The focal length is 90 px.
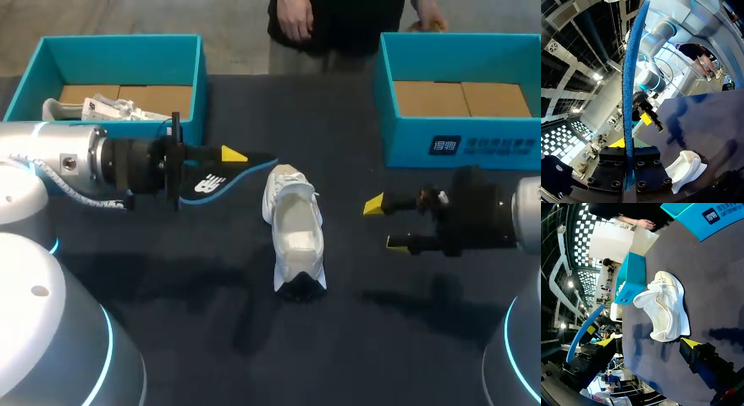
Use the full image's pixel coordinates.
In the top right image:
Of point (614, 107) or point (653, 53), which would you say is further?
point (614, 107)

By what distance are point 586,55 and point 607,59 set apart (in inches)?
84.99

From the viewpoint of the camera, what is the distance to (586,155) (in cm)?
564.0

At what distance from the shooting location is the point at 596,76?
6.909 metres

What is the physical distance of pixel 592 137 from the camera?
716.3cm

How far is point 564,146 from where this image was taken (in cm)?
471.1

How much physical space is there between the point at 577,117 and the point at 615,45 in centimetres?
761.9

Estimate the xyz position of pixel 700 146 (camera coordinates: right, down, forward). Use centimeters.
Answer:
(24.7, 17.8, 27.6)

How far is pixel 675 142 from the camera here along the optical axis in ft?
1.420

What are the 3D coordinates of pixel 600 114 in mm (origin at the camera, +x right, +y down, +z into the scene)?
(-3913, 1253, 7658)

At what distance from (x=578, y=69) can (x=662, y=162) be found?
6.706 meters

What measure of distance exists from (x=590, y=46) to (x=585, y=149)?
8339mm

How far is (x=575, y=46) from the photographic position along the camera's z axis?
3349 mm

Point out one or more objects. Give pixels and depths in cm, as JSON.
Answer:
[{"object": "insole", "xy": [630, 84], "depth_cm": 6.2}, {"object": "shoe", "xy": [688, 166], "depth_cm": 18.5}]

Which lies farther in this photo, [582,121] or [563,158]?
[582,121]

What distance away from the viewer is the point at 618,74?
7870 mm

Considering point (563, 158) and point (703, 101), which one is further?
point (563, 158)

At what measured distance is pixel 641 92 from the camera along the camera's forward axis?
1.489 feet
